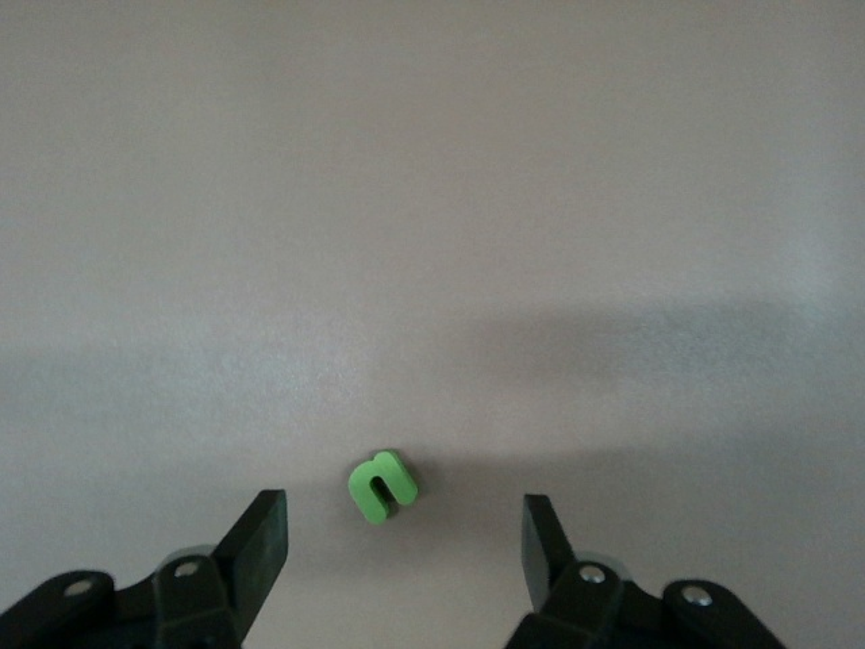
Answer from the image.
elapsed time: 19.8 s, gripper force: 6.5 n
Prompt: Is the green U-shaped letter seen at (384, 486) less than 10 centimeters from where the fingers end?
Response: Yes

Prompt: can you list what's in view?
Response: there's a green toy letter, a plain greyish surface and two black gripper fingers with screws.

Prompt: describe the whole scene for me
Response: a plain greyish surface fills most of the view, with soft shadows and a bit of sheen across it. a small green letter sits between two black gripper fingers that reach in from the bottom corners. nothing else is on the surface.

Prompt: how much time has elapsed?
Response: 19.8 s have elapsed.

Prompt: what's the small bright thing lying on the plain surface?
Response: it's a green letter that looks like a lowercase n.

